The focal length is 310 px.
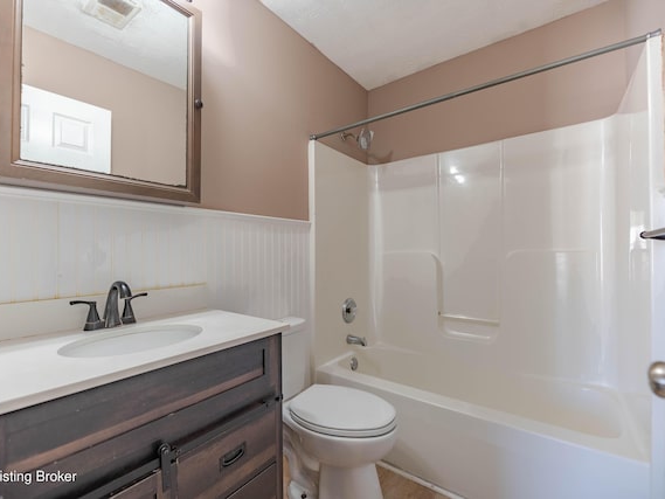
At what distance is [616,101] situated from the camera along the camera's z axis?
1.75 meters

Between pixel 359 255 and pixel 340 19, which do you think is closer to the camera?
pixel 340 19

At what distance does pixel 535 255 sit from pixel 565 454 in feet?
3.54

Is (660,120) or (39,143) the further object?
(660,120)

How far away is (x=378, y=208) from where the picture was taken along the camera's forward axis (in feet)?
8.22

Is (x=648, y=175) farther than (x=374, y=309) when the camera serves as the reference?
No

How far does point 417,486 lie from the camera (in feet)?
5.00

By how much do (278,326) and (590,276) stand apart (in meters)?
1.81

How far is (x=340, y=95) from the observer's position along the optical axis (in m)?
2.29

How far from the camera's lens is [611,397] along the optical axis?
1644 mm

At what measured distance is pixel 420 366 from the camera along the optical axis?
2.24 metres

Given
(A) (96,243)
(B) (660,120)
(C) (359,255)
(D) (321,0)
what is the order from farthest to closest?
(C) (359,255) → (D) (321,0) → (B) (660,120) → (A) (96,243)

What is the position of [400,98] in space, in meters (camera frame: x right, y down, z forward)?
(0.53, -1.20, 2.46)

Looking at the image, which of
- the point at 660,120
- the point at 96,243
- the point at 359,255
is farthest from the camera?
the point at 359,255

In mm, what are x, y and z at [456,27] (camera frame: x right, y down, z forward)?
(750, -1356, 1900)

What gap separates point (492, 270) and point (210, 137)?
1854 mm

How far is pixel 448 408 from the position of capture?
1464mm

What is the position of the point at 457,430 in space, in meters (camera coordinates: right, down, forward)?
(0.58, 0.84, 1.44)

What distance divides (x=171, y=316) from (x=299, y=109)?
4.67 feet

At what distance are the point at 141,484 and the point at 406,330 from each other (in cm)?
196

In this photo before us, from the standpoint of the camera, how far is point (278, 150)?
1.74 m

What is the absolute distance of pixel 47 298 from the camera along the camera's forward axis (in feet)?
2.96

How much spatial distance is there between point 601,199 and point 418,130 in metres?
1.20
